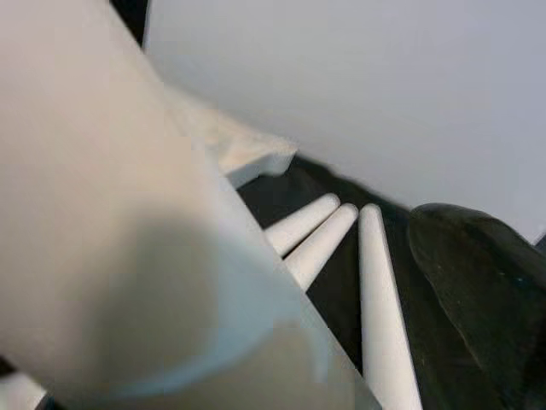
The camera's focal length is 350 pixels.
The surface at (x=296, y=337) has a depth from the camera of 63 mm.
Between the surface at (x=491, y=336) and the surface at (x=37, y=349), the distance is 82 mm.
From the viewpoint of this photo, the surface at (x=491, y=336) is 67 mm away.
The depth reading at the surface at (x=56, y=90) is 49 mm.
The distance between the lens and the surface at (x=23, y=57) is 47 mm.
